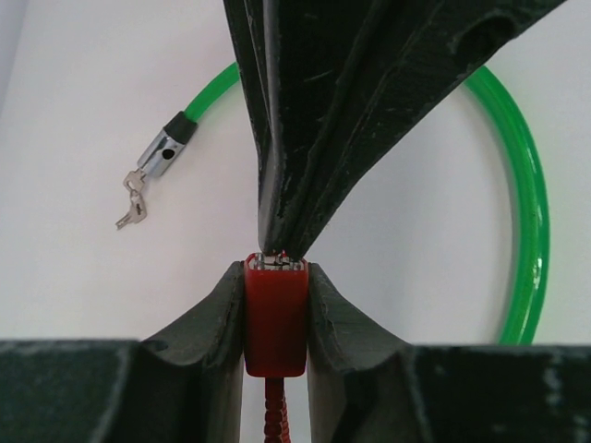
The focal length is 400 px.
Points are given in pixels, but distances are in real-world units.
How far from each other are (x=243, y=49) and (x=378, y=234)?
14.2 centimetres

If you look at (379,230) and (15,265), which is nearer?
(379,230)

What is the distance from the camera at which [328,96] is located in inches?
2.83

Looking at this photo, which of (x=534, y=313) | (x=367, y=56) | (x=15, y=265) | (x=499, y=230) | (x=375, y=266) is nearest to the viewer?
(x=367, y=56)

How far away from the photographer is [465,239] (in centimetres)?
19.9

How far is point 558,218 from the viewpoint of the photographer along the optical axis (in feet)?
0.59

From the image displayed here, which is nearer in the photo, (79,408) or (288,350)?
(79,408)

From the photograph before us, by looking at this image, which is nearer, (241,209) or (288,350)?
(288,350)

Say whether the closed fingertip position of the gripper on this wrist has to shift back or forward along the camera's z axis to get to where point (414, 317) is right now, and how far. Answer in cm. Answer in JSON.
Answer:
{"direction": "forward", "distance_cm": 5.5}

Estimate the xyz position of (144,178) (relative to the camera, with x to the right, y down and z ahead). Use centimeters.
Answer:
(-13.3, -3.8, 34.5)

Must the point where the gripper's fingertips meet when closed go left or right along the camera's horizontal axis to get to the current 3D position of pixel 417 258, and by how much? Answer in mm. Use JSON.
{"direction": "right", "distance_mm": 71}

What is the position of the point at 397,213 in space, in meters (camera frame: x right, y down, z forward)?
(0.056, -0.004, 0.220)

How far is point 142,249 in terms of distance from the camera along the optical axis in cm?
32.9

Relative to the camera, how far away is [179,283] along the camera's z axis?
0.30 metres

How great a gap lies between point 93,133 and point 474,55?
1.397 ft

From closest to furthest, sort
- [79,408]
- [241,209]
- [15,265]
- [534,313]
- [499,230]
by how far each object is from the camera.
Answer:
[79,408] < [534,313] < [499,230] < [241,209] < [15,265]

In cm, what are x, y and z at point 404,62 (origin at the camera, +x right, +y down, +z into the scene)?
(1.8, -2.6, 6.6)

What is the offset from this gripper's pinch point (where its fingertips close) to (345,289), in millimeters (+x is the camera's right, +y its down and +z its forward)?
(35, 21, 78)

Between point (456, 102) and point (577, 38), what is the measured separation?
5.8cm

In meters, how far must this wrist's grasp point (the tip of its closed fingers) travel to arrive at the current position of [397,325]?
0.09

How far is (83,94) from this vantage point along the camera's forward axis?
43.9cm

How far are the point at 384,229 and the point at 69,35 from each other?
0.49 m

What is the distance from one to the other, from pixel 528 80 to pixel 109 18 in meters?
0.44

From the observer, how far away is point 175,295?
29.7cm

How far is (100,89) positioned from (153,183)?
16.4 cm

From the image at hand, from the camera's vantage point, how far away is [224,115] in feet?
1.01

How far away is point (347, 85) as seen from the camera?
0.234ft
